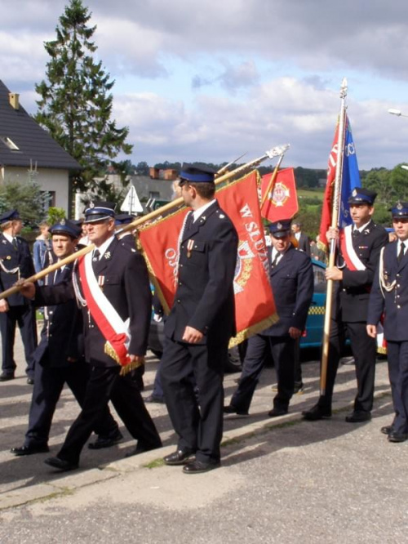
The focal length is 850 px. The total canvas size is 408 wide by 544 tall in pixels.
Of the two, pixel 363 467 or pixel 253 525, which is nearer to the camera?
pixel 253 525

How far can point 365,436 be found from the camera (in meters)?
7.10

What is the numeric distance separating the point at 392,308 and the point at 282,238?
1.86 metres

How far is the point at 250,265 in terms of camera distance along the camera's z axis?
796 cm

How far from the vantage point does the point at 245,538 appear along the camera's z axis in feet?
15.4

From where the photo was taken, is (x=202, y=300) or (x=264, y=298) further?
(x=264, y=298)

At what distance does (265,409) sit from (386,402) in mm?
1326

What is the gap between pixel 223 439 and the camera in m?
6.79

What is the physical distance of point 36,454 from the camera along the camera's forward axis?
669 cm

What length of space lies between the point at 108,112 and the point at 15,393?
43.1m

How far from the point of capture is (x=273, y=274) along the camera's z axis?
8.75 metres

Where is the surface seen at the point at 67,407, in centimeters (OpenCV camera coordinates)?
(-140, 138, 872)

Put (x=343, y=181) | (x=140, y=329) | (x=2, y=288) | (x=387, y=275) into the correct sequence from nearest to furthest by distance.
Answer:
(x=140, y=329) → (x=387, y=275) → (x=343, y=181) → (x=2, y=288)

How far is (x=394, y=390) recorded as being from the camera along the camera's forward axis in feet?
23.2

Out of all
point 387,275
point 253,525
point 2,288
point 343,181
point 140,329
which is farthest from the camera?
point 2,288

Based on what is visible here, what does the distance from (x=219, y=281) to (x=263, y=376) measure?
542 cm

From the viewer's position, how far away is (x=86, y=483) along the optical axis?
224 inches

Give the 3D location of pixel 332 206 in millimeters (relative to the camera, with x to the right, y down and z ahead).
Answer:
(1264, -646, 8383)

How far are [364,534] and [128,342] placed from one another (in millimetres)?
2123

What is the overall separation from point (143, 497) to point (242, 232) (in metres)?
3.39

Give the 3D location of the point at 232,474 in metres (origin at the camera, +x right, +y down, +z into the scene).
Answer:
(0.20, 1.39, 5.89)

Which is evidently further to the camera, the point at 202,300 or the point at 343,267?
the point at 343,267

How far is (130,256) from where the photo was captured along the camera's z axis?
6.10 meters
